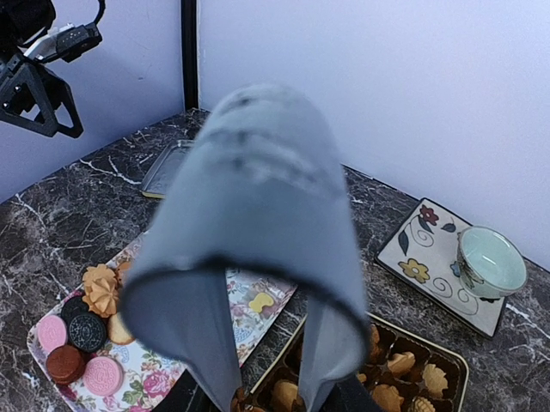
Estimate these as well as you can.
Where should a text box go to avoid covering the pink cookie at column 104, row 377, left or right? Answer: Right.
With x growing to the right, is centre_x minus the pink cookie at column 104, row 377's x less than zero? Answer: No.
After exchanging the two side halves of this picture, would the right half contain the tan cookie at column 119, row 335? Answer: Yes.
